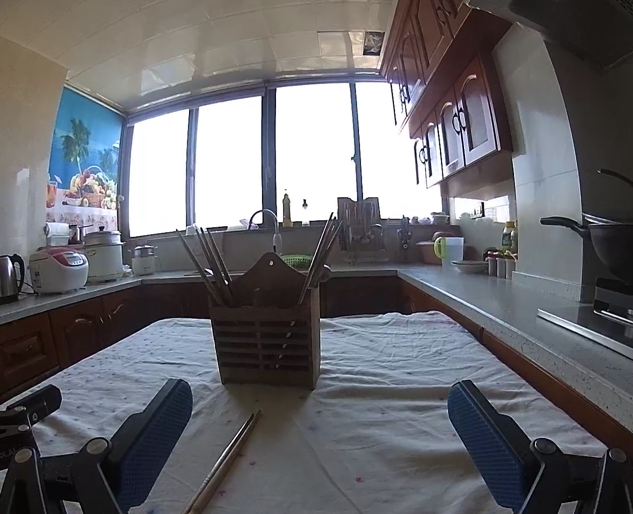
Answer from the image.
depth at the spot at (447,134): 1354 mm.
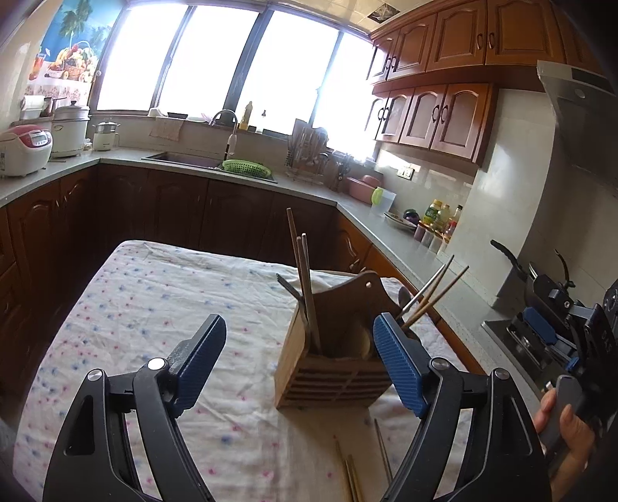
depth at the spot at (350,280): 257 mm.
